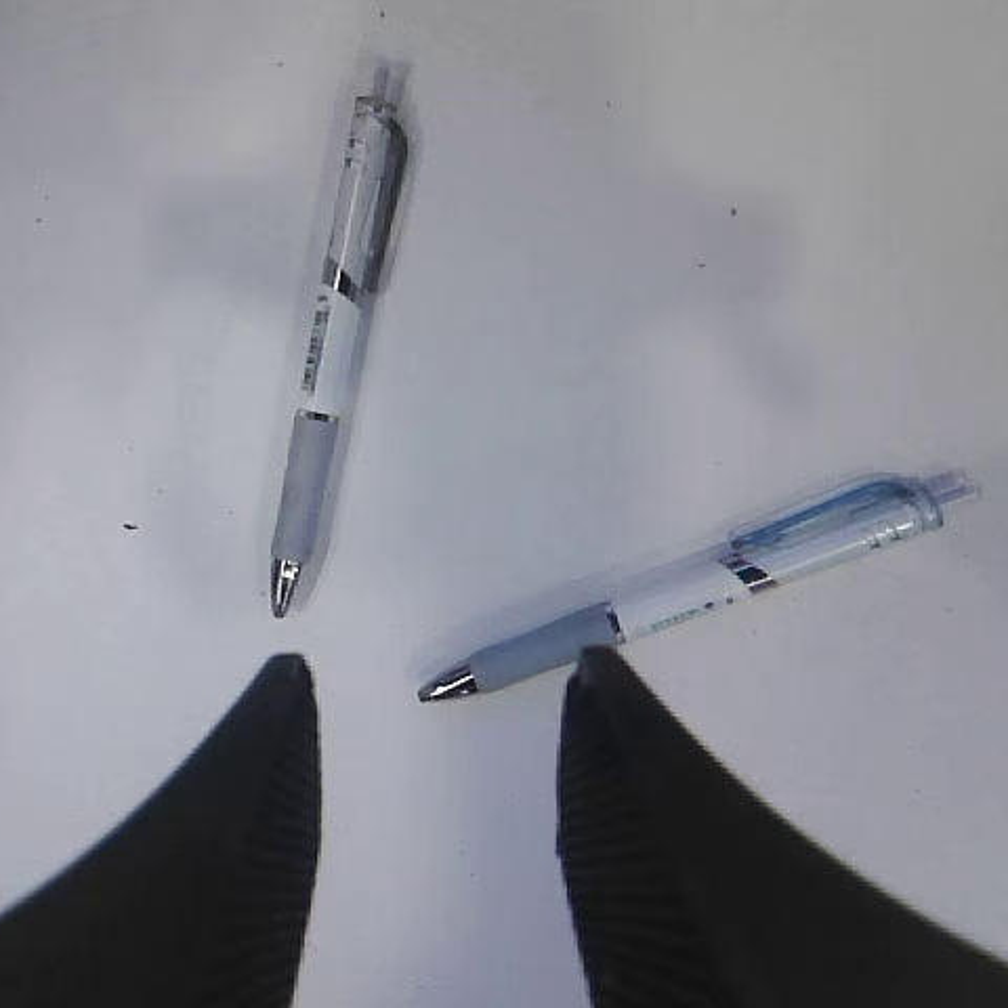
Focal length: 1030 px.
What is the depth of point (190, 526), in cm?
28.6
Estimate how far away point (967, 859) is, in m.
0.263
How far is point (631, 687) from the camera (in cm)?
10.6
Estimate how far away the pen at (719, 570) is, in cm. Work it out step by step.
True size ~ 14.4 cm
Edges: (438, 676), (967, 477)
Apparent size = sqrt((967 - 438)**2 + (676 - 477)**2) = 565 px
Distance = focal length * true size / apparent size = 1030 * 14.4 / 565 = 26.3 cm
